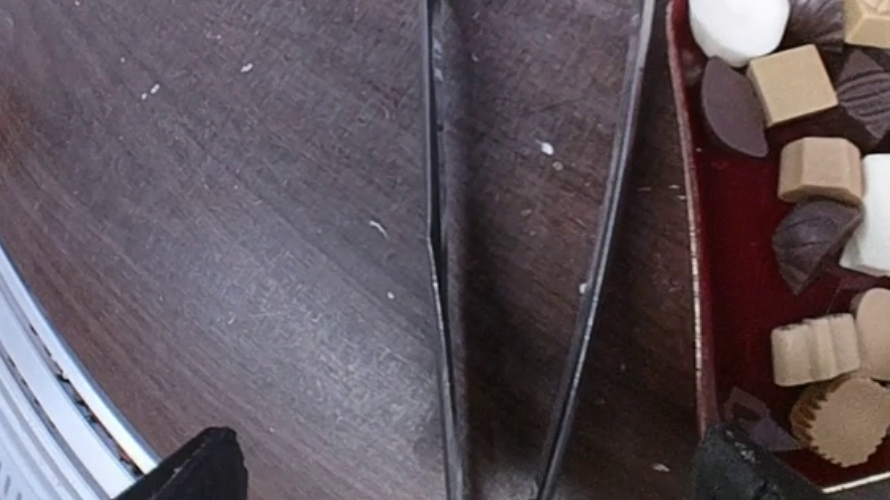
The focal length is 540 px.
Q: What's the horizontal offset of the red tray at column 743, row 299 from the tool tip in this view?
(A) left 8.4 centimeters (B) right 8.4 centimeters
A: B
Q: What's the horizontal offset of the dark chocolate at column 810, row 236 from the tool tip in this view?
(A) right 9.3 centimeters (B) left 9.3 centimeters
A: A
Q: Along the viewing direction, how far away is the red tray?
(A) 14.3 centimeters (B) 29.4 centimeters
A: A
